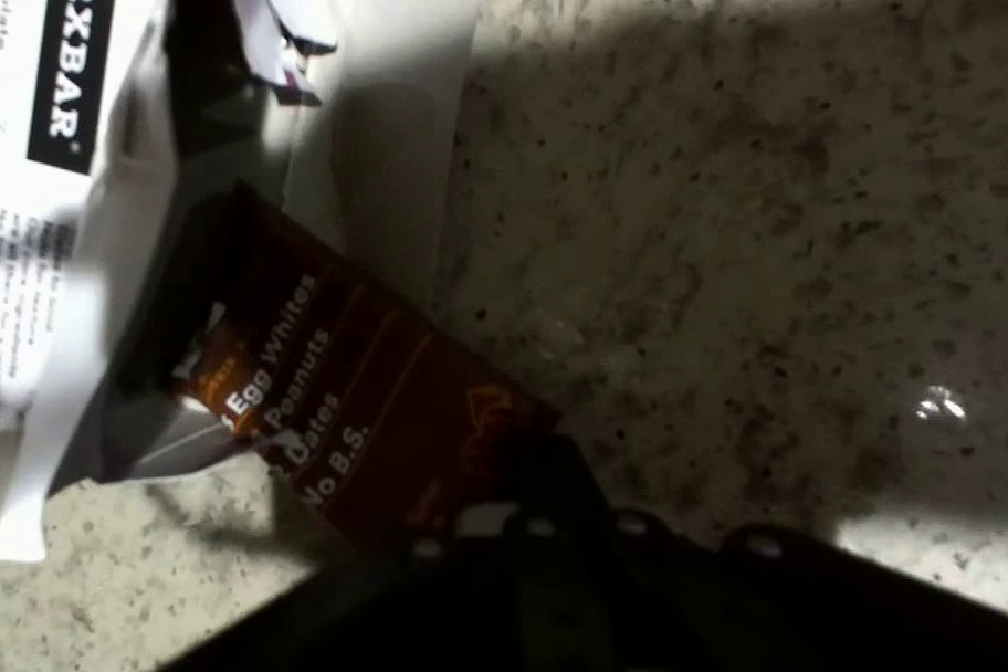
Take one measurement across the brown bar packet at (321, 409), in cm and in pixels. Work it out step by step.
Actual size ~ 4.9 cm
Edge pixels: (278, 470), (401, 301)
Size in pixels = sqrt((401 - 278)**2 + (470 - 301)**2) = 209 px
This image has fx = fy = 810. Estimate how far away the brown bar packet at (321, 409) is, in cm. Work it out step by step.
Depth = focal length * actual size / size in pixels = 810 * 4.9 / 209 = 19.0 cm
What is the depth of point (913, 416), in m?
0.172
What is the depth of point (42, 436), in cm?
18.3
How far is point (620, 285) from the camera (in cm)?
19.1
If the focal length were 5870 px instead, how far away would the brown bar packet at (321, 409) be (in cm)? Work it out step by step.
Depth = focal length * actual size / size in pixels = 5870 * 4.9 / 209 = 137.6 cm
